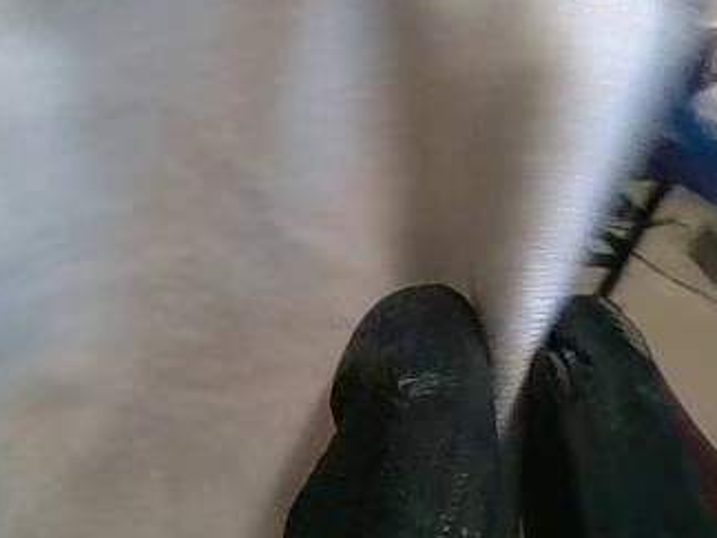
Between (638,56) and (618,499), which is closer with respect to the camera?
(618,499)

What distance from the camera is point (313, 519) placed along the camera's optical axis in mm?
66

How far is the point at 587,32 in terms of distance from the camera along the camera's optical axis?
82 mm

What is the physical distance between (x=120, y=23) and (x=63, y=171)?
0.02m

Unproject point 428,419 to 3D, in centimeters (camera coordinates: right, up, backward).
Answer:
(0.5, -1.1, -6.8)

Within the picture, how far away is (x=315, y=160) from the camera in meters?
0.10

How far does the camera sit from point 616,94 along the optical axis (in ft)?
0.27

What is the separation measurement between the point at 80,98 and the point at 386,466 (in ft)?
0.24

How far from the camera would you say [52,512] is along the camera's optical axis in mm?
127

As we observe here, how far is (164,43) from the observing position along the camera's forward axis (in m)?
0.11

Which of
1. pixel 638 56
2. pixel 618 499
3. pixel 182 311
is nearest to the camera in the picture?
pixel 618 499

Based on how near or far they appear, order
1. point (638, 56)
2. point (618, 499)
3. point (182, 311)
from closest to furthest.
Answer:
point (618, 499)
point (638, 56)
point (182, 311)

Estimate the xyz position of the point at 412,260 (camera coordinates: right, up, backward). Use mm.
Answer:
(6, 1, -95)

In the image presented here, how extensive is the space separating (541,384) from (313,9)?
52mm

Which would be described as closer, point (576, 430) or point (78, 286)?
point (576, 430)

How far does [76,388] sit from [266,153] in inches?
1.71

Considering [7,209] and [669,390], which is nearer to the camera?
[669,390]

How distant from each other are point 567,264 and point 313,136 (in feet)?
0.12

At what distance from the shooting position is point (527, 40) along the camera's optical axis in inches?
3.29

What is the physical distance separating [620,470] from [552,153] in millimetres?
29

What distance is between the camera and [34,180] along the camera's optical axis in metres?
0.12

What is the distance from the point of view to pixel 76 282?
0.402 feet

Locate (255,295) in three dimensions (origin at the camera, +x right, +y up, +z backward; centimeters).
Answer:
(-1.2, -0.3, -11.0)
